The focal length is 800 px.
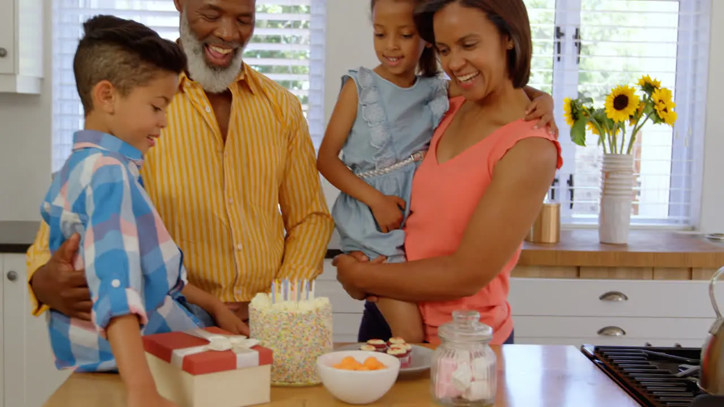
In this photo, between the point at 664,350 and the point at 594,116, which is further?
the point at 594,116

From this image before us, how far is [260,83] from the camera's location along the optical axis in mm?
1975

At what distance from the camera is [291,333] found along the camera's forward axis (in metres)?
1.38

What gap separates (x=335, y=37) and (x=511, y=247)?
6.78ft

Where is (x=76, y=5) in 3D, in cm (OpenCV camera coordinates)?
(-128, -89, 361)

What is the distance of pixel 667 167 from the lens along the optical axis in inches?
152

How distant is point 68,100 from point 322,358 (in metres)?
2.68

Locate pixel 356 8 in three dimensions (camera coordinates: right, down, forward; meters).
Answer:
(-0.02, -0.85, 3.52)

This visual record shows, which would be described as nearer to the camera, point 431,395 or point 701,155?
point 431,395

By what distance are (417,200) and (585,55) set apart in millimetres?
2260

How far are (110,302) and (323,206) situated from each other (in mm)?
897

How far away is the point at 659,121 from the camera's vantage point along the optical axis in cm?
316

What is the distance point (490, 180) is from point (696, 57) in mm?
2513

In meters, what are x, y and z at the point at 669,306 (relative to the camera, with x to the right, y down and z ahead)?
(1.17, 0.39, 3.06)

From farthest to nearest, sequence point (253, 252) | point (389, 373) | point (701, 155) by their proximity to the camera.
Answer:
point (701, 155)
point (253, 252)
point (389, 373)

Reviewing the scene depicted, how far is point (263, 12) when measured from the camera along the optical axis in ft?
12.0

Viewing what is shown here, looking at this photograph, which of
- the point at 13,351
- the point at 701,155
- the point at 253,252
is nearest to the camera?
the point at 253,252

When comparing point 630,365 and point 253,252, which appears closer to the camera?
point 630,365

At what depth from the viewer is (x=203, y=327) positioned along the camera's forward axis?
1605 millimetres

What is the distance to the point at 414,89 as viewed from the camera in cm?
208

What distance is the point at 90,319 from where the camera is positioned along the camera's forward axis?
144 cm

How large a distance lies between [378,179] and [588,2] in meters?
2.21

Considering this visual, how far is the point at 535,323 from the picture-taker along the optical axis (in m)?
3.06
